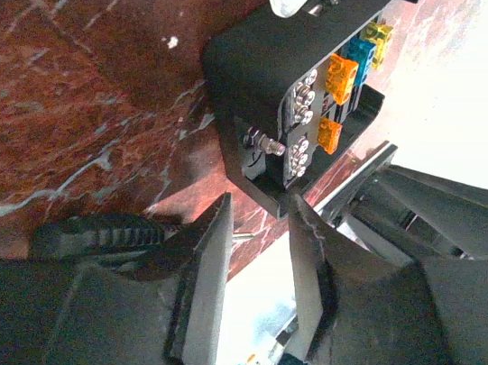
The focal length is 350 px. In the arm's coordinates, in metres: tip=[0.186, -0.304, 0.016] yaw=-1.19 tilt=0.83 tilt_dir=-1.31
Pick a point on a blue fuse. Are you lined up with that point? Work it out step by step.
Blue fuse: at (360, 50)
Spot straight below the gripper: (214, 170)
Error right in the image ≈ 0.055 m
Error up in the image ≈ 0.048 m
Image right, in the arm's axes = (cos(yaw), sin(yaw)) = (cos(-1.19), sin(-1.19)) = (0.372, -0.928)
Image up, in the arm's axes = (-sin(yaw), cos(yaw)) = (0.928, 0.372)
Move = error right · image right + error up · image up = 0.055 · (0.372, -0.928) + 0.048 · (0.928, 0.372) = (0.065, -0.033) m
Target = tip + move = (0.186, -0.304) + (0.065, -0.033) = (0.251, -0.337) m
Length of the move = √(0.065² + (-0.033)²) = 0.073 m
Lined up (within 0.02 m)? 0.073 ≥ 0.02, so no
